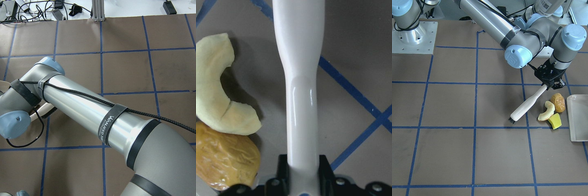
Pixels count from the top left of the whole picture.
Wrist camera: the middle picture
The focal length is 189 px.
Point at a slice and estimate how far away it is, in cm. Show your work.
Pixel: (213, 102)
Opposite edges: (197, 42), (231, 133)
Size in pixels = √((231 - 197)² + (133 - 42)²) = 97 px
True size ≈ 9.6 cm
Distance = focal length × true size / size in pixels = 189 × 9.6 / 97 = 18.7 cm
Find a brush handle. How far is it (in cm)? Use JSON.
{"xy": [300, 98], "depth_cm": 13.2}
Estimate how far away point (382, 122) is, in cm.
23.1
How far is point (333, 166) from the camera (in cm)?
24.2
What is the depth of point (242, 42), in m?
0.21
